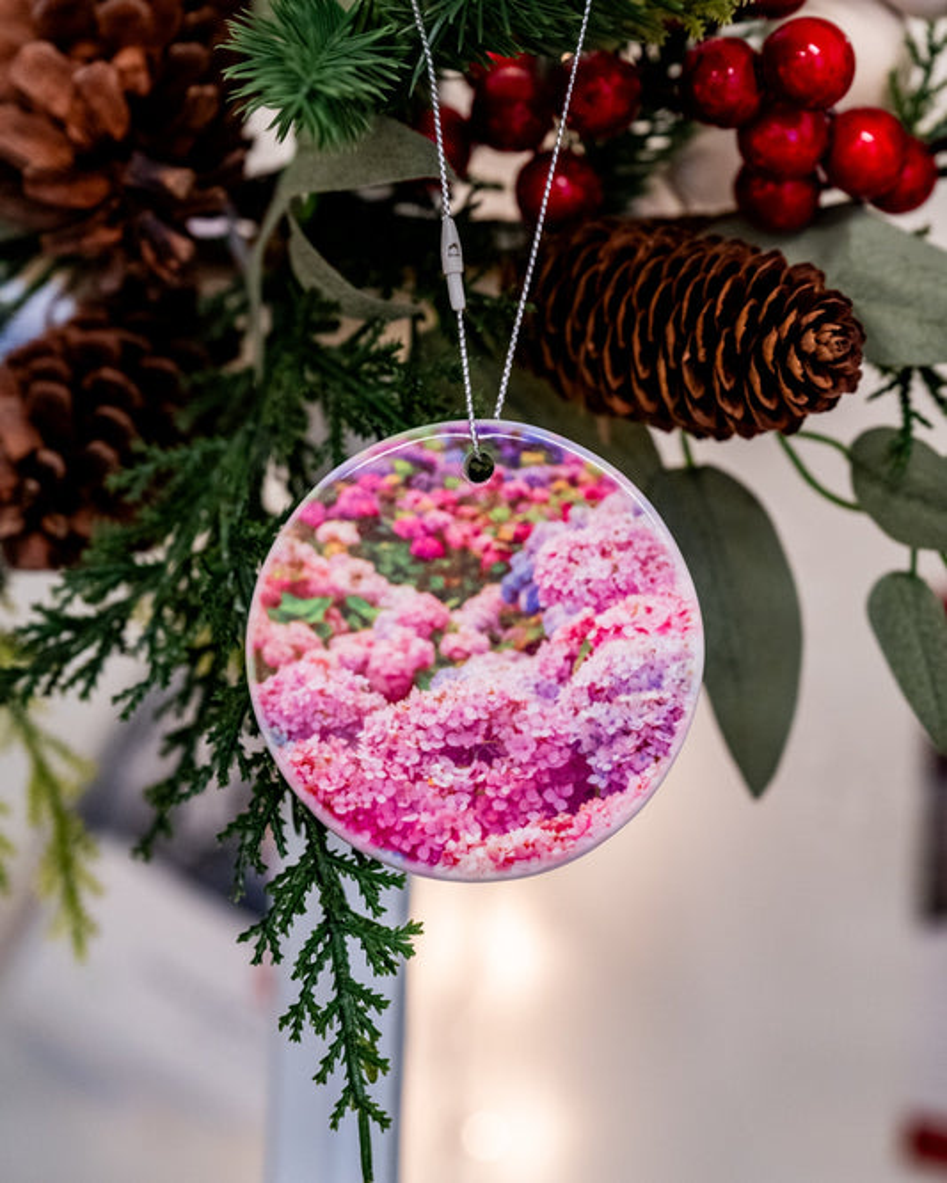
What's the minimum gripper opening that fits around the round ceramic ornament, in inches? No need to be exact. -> 3 inches
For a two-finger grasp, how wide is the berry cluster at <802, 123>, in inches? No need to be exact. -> 2 inches
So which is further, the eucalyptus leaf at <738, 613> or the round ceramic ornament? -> the eucalyptus leaf
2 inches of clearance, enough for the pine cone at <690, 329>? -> yep
